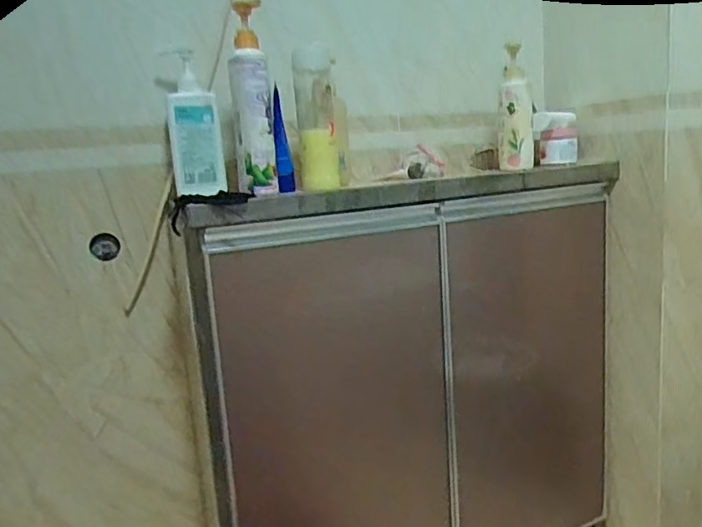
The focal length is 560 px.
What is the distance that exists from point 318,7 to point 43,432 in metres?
0.792

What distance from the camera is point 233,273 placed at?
77.4 centimetres

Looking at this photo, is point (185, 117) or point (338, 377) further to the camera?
point (338, 377)

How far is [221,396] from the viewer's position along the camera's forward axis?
0.799m

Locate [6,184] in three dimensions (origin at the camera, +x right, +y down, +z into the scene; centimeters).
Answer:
(-46.4, -10.7, 77.1)

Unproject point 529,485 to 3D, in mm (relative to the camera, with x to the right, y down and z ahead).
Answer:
(383, 476, 1210)

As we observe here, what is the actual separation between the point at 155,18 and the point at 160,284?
399mm

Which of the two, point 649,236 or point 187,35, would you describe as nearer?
point 187,35

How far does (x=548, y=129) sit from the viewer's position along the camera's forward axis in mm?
1035

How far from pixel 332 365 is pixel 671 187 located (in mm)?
654

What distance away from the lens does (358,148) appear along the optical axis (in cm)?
101.0

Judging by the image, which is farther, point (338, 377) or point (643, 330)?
point (643, 330)

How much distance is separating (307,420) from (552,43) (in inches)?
33.97

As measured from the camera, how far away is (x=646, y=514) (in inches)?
43.06

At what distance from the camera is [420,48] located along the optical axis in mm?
1024

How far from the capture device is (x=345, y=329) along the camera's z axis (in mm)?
915

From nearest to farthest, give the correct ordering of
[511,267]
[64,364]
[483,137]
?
[64,364] → [483,137] → [511,267]

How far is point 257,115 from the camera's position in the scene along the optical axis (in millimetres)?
755

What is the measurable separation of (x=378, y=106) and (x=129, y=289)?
525mm

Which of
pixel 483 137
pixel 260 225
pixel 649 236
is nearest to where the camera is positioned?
pixel 260 225

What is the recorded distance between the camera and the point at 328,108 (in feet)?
2.726

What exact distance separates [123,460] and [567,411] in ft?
2.871

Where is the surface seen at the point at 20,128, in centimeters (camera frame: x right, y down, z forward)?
(-45.3, -18.5, 78.2)
